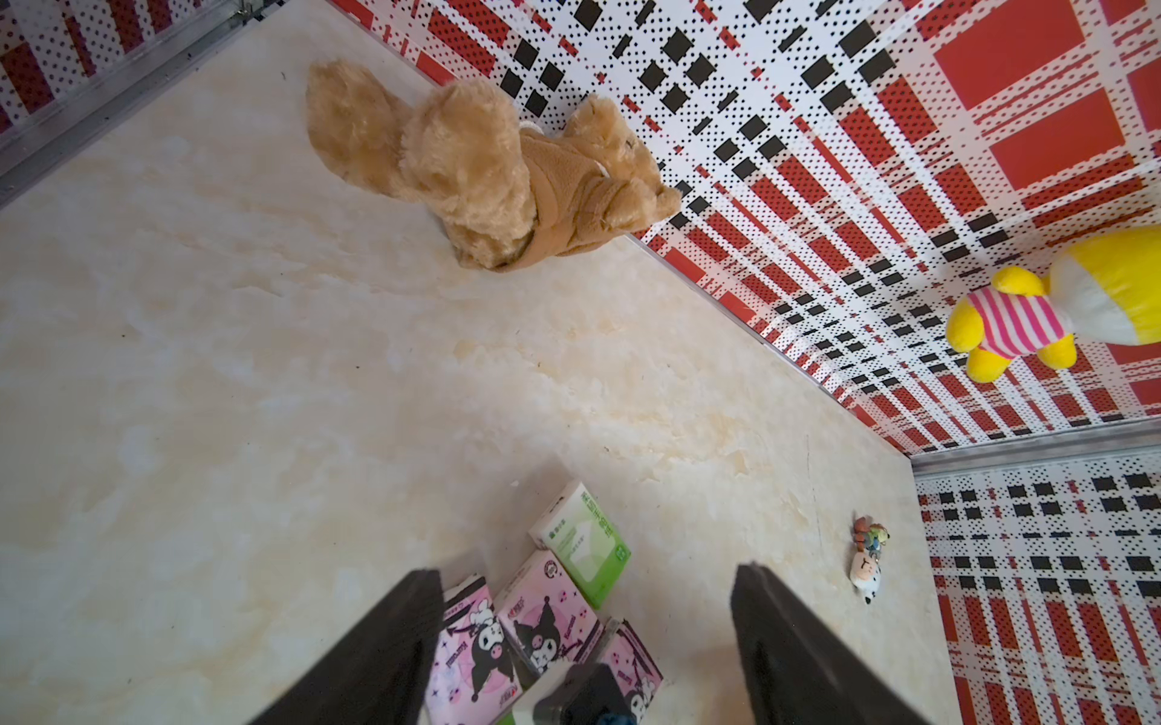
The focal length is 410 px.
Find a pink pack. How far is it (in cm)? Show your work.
Position in the image: (546, 612)
Edge pixels: (511, 639), (579, 592)
Span in the image = √((579 - 511)² + (639 - 592)²) = 83 px
True span ≈ 5.5 cm
Depth = focal length · true span / span in the image = 410 · 5.5 / 83 = 27.2 cm
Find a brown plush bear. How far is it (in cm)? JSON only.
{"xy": [530, 197], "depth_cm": 29.2}
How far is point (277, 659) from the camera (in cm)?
22.0
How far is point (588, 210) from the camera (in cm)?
32.5
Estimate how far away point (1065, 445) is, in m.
0.702
